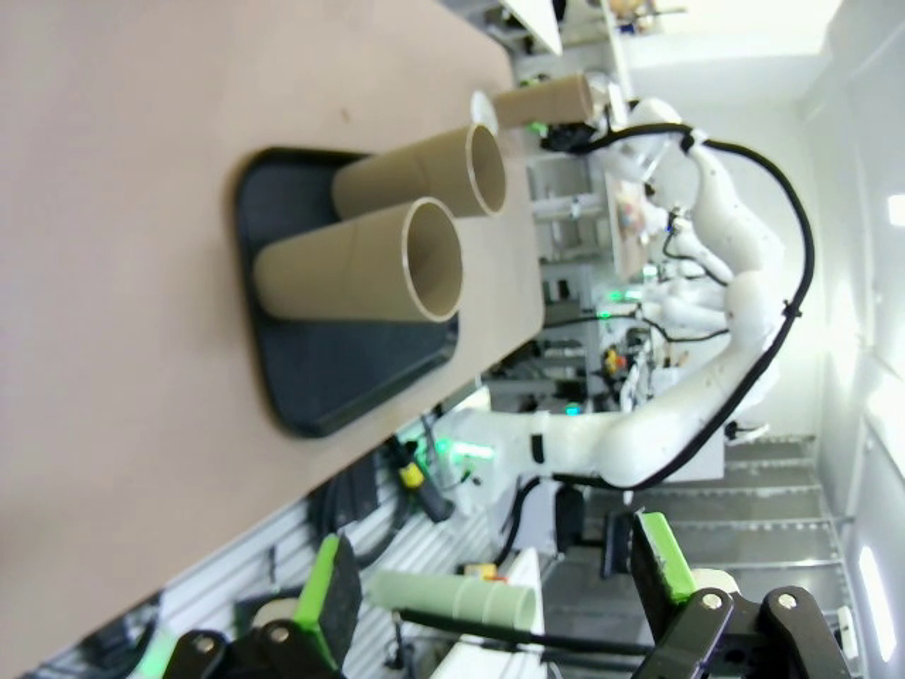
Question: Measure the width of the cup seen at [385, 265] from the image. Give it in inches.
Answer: 2.8 in wide.

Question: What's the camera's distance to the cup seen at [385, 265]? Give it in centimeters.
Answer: 32.3 cm, roughly.

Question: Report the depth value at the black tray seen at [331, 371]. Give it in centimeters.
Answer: Looks like 48.7 cm.

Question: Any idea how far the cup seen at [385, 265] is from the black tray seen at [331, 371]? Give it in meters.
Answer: roughly 0.195 m

